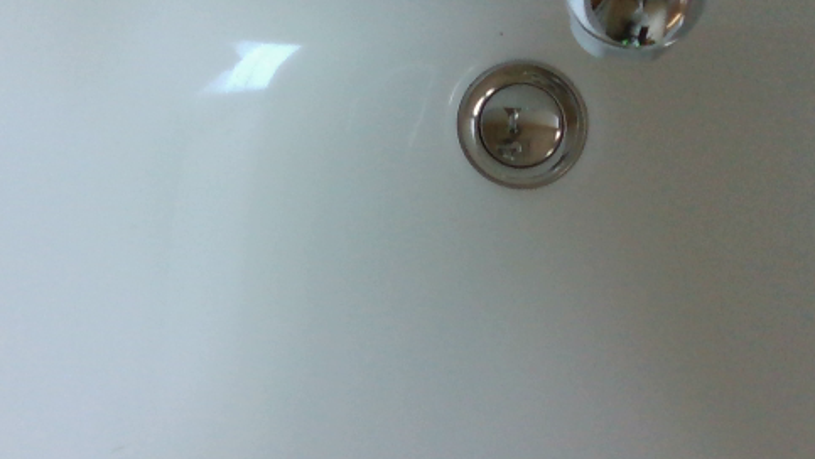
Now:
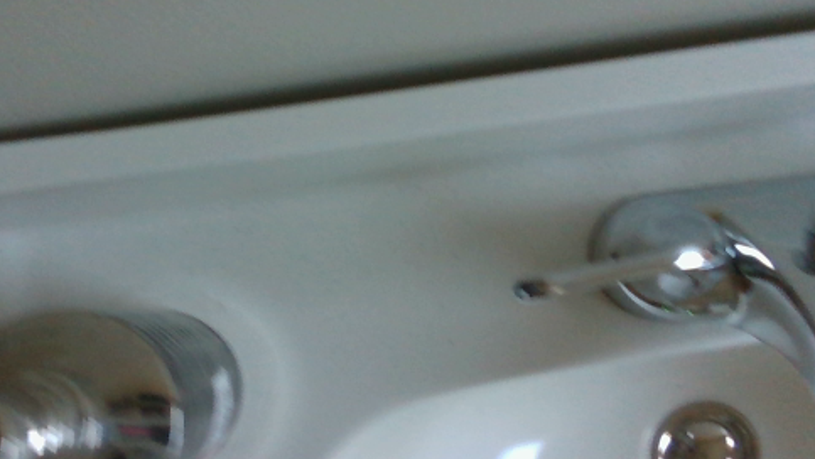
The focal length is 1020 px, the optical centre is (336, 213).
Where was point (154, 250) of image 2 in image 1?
out of view
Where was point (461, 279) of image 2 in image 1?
out of view
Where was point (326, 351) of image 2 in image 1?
out of view
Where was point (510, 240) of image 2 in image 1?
out of view
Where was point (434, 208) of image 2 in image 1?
out of view
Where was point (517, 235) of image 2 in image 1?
out of view
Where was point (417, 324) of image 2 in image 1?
out of view
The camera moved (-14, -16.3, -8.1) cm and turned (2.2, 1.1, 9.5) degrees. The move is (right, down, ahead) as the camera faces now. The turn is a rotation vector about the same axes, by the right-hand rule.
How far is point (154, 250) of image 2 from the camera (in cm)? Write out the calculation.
In image 1: out of view, so can't triangulate
Depth by eye ≈ 41.9 cm
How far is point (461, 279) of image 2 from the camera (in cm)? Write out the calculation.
In image 1: out of view, so can't triangulate
Depth by eye ≈ 41.3 cm
